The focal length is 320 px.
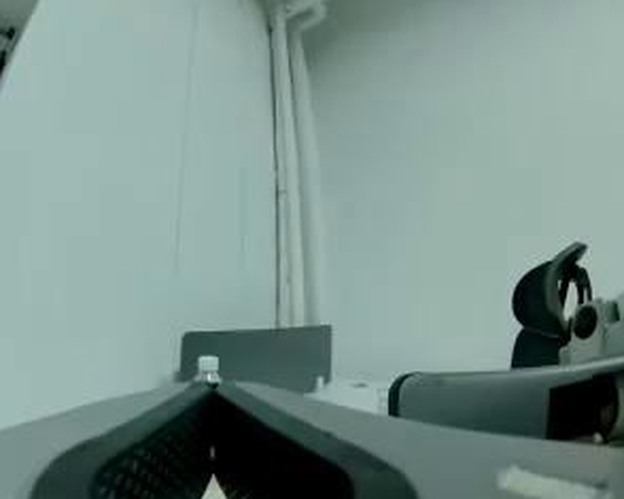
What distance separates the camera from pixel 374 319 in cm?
139.6

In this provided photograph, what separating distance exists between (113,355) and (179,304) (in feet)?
0.777

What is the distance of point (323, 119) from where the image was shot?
166.2 cm

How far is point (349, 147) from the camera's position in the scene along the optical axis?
5.188 ft

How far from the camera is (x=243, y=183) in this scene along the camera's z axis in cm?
114.0

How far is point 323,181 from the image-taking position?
1591 millimetres

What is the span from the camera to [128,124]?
2.225 ft

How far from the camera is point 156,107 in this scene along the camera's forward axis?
770 mm

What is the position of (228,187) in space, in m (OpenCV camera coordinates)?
(-0.278, -0.211, 1.053)

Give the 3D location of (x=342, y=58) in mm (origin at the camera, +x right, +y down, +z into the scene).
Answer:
(224, -1065, 1697)

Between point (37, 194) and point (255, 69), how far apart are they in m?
1.193

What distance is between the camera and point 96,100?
589mm

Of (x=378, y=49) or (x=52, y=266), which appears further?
(x=378, y=49)

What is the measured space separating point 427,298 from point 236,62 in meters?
1.246

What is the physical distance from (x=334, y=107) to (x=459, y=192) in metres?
0.761

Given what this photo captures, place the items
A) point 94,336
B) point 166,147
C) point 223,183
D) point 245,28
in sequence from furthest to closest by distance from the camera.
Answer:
point 245,28, point 223,183, point 166,147, point 94,336

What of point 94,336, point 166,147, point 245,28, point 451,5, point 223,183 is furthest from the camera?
point 451,5

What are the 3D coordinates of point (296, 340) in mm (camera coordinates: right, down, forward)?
(-46, 309, 1088)

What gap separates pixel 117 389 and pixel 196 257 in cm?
41.8

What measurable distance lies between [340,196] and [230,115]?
2.156 feet

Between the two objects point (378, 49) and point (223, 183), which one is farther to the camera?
point (378, 49)

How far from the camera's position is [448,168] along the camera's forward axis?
139.8 cm

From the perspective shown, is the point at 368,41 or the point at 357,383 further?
the point at 368,41
